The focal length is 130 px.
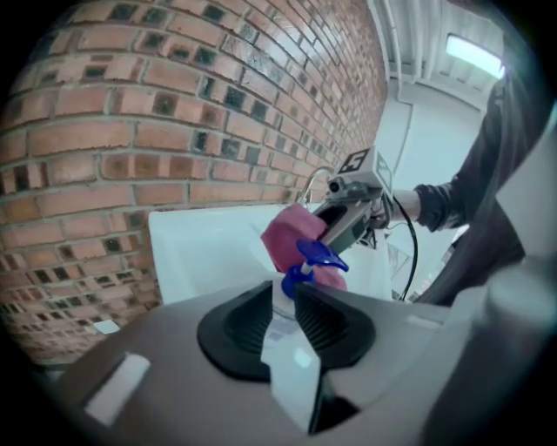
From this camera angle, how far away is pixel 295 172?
21.17 inches

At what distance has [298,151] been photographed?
485mm

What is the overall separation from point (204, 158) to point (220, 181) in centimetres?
7.5

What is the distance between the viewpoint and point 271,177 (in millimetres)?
459

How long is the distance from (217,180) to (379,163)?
353mm

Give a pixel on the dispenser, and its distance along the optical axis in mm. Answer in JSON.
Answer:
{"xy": [315, 257], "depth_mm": 106}

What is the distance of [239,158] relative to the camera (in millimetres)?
334

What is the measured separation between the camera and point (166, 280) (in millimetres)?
164

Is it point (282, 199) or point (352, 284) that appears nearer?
point (352, 284)

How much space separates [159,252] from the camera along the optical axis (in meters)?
0.20

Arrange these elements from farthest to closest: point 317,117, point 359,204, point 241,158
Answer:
point 317,117
point 241,158
point 359,204

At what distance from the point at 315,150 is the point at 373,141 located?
1399 mm

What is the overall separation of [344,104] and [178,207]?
875 mm

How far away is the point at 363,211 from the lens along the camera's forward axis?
5.80 inches

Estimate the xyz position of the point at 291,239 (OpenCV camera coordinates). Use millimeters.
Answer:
(13, 21, 140)

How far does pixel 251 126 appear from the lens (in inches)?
12.04

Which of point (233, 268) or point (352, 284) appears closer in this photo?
point (233, 268)

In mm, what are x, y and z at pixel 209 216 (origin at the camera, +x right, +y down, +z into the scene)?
(-193, -12, 333)
